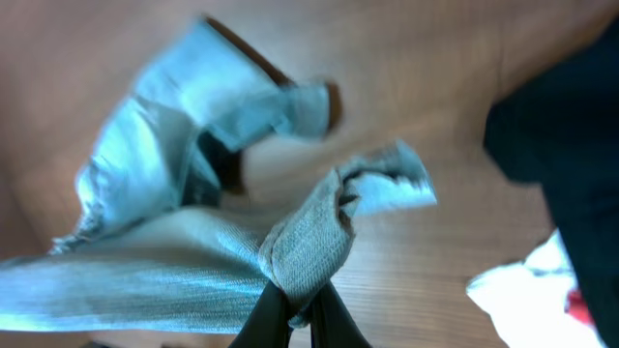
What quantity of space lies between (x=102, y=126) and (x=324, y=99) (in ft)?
1.384

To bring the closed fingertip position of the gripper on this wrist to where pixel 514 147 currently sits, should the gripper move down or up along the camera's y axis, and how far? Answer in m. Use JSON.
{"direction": "up", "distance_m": 0.053}

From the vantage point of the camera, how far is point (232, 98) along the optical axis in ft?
1.188

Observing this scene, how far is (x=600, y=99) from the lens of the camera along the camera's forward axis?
0.197 m

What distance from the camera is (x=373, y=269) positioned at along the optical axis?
36.3cm

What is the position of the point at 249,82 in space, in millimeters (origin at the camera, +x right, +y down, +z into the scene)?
(-64, -101, 349)

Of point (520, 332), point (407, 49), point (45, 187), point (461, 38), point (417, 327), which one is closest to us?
point (461, 38)

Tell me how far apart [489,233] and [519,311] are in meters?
0.081

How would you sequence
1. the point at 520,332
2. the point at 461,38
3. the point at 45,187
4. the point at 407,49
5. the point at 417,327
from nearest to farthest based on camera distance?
the point at 461,38, the point at 407,49, the point at 520,332, the point at 417,327, the point at 45,187

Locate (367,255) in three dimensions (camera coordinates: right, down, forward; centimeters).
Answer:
(7.0, 9.6, 36.2)

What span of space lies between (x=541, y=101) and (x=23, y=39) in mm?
768

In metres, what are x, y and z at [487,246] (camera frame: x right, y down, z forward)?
(0.172, 0.070, 0.295)

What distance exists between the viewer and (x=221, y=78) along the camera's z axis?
364 millimetres

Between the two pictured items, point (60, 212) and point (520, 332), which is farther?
point (60, 212)

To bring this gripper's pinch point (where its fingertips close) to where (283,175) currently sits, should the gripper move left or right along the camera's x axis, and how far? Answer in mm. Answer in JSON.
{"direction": "left", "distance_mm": 27}

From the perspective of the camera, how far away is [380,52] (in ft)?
0.930

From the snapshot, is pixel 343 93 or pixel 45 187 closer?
pixel 343 93

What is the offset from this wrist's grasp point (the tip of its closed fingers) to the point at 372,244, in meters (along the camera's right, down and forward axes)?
(0.075, 0.045, 0.258)

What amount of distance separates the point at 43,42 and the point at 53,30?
1.82 inches

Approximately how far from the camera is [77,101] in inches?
21.22

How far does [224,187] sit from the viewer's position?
0.433 m

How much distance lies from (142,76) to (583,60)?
47.4cm

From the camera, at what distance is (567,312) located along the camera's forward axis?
0.267 metres

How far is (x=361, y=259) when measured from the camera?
368mm

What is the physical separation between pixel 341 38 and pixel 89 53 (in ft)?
1.368

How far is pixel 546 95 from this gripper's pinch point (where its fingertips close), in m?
0.220

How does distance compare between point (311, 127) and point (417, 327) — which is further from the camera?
point (417, 327)
